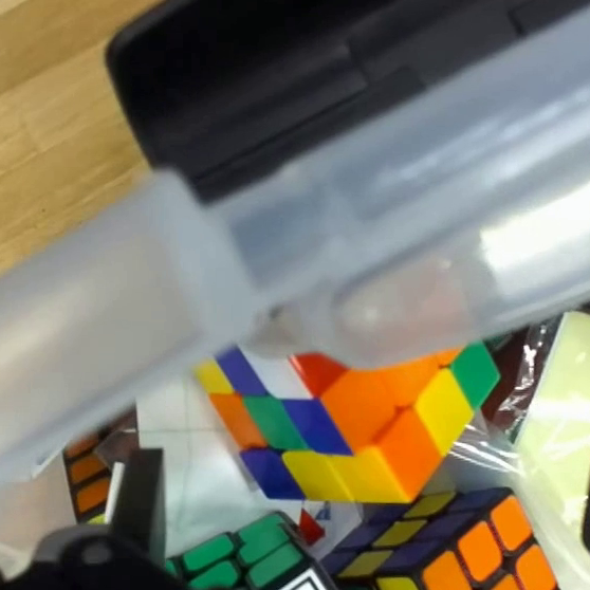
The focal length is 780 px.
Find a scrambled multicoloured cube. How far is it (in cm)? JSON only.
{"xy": [344, 431], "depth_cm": 19.5}
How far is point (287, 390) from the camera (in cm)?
20.2
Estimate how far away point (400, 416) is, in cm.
19.8
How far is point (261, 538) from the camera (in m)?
0.229
